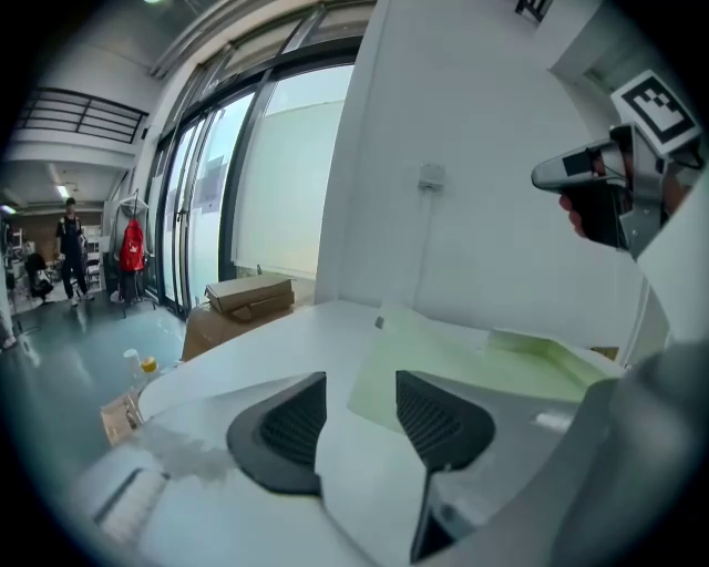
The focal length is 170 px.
From the camera's viewpoint, the closer of the socket @ [431, 175] and pixel [234, 351] is pixel [234, 351].
In terms of distance to the camera, between pixel [338, 423] and pixel [371, 143] the larger belongs to pixel [371, 143].
Pixel [470, 185] appears at a camera distance of 0.492 metres.
From the lens, pixel [301, 182] is about 0.914 metres away.
Judging by eye, pixel [484, 299] is 0.546 metres from the camera.
